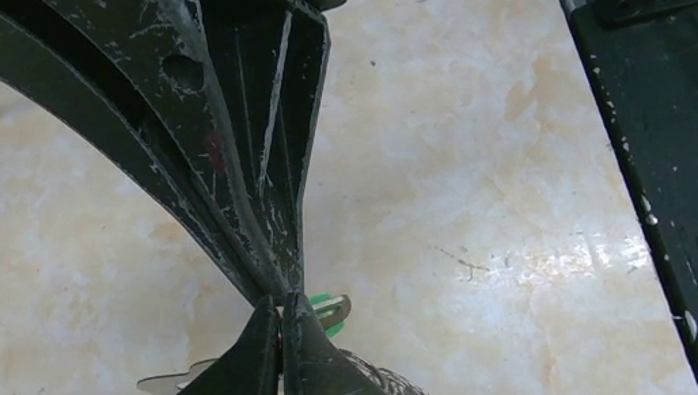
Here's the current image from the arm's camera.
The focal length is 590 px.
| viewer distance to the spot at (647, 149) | 0.35 m |
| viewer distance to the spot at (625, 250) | 0.33 m |
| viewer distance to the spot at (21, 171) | 0.42 m |
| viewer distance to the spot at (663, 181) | 0.34 m |
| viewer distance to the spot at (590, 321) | 0.31 m |
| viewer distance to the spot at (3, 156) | 0.43 m |
